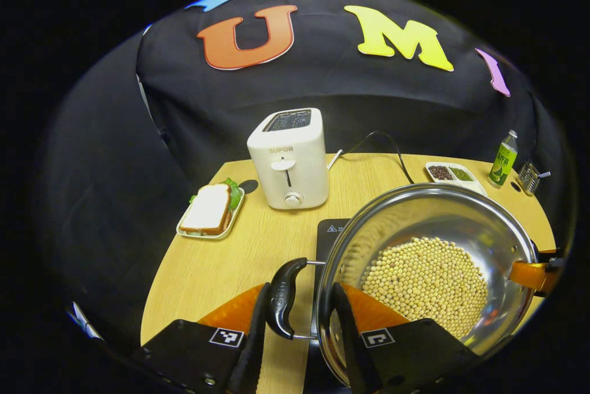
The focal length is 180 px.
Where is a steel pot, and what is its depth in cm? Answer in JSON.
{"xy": [428, 209], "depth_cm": 18.3}
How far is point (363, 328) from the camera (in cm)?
7.4
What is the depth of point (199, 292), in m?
0.222
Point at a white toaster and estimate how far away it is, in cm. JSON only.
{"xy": [285, 142], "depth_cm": 23.1}
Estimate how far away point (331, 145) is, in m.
0.511
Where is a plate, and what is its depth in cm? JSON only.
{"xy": [183, 233], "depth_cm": 29.0}
